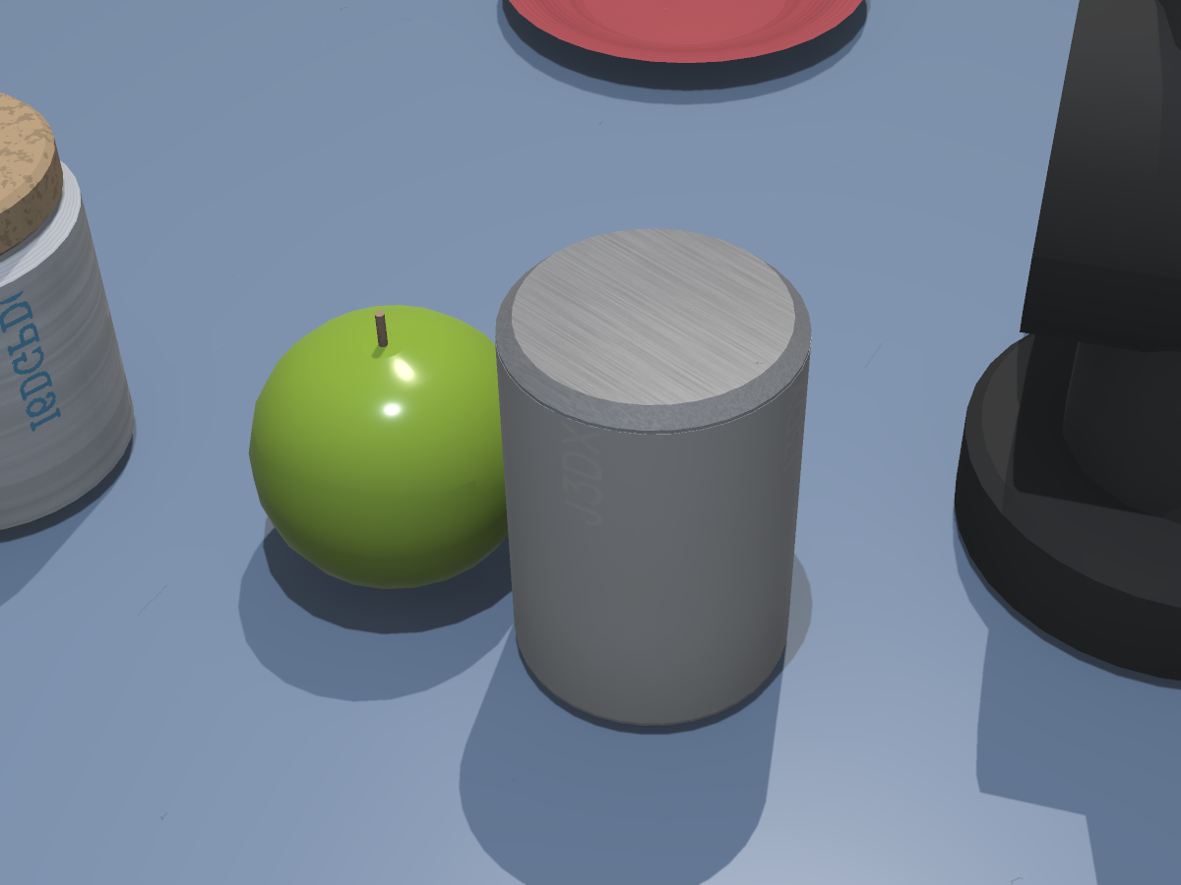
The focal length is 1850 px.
In this image, the depth of the can at [652, 470] is roughly 42 centimeters.
In this image, the depth of the spot at pixel [121, 652] is roughly 50 centimeters.
In this image, the depth of the spot at pixel [698, 206] is roughly 65 centimeters.
In this image, the depth of the spot at pixel [206, 215] is roughly 65 centimeters.
In this image, the depth of the spot at pixel [1044, 521] is roughly 48 centimeters.
In this image, the depth of the spot at pixel [625, 677] is roughly 46 centimeters.
Measured from the camera, the spot at pixel [1016, 318] is 60 centimeters away.
